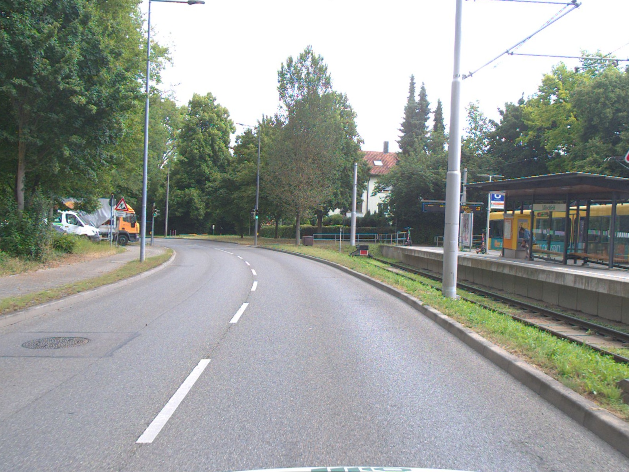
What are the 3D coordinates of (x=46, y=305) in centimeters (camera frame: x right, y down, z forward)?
(-491, 121, 1174)

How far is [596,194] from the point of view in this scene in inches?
865

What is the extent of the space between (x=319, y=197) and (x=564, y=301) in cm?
2974

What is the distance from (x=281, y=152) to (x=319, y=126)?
3.62 m

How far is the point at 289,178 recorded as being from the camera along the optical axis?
5798cm

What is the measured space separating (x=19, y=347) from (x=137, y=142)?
19.3m

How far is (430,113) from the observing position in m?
64.2

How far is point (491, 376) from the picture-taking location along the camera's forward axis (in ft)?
22.7

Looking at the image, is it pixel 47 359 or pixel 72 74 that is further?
pixel 72 74

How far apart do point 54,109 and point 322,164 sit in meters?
31.2

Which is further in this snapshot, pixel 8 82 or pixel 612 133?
pixel 612 133

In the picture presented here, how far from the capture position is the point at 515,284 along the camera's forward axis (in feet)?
75.8

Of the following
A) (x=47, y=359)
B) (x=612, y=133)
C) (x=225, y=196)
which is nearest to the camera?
(x=47, y=359)

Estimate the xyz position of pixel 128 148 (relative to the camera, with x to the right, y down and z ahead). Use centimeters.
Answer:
(-723, -325, 2488)

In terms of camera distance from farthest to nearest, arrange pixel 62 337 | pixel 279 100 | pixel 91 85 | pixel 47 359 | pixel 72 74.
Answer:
pixel 279 100 → pixel 91 85 → pixel 72 74 → pixel 62 337 → pixel 47 359

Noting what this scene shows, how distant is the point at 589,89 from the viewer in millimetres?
43575

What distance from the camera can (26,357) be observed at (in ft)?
25.8

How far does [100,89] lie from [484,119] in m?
50.4

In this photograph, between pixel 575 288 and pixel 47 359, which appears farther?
pixel 575 288

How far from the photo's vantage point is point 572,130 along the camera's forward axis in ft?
177

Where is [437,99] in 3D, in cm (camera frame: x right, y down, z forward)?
(1281, -1350, 6565)

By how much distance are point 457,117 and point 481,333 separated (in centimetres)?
673

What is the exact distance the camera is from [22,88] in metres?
20.1
